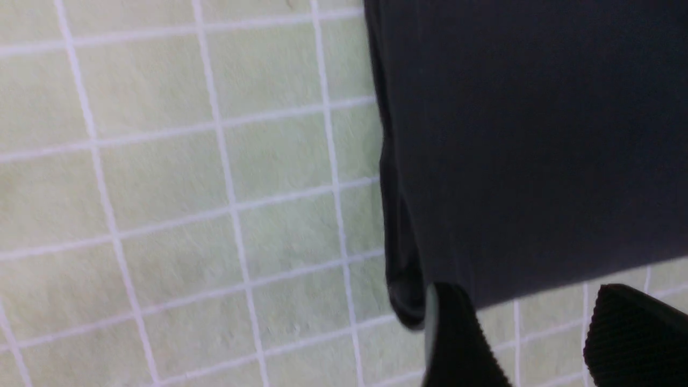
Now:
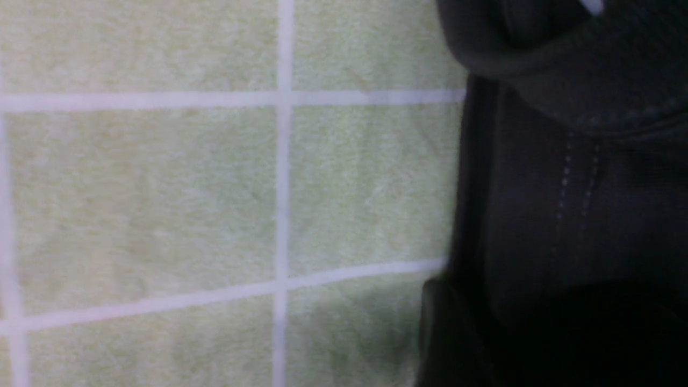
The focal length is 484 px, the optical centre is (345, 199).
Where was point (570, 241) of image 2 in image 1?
[475, 224]
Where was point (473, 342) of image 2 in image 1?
on the gripper
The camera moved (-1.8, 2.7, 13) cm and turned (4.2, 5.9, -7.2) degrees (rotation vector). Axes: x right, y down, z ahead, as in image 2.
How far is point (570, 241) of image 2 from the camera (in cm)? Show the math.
Match in image 1: (475, 224)
Lens distortion: small
With the camera's turn undone = (475, 224) rotated by (-4.2, -5.9, 7.2) degrees = (417, 272)
Disparity in x = 417 - 570 = -153 px
Pixels from centre = 417 - 345 = 72 px
Depth = (focal length × move right - pixels from centre × move ahead) / disparity = (484 × (-1.8) - 72 × 13) / (-153) = (-871.2 - 936) / (-153) = -1807.2 / (-153) = 11.8 cm
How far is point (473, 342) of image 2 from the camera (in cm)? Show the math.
Match in image 1: it moves with the camera, so can't triangulate
Depth by eye ≈ 9.2 cm
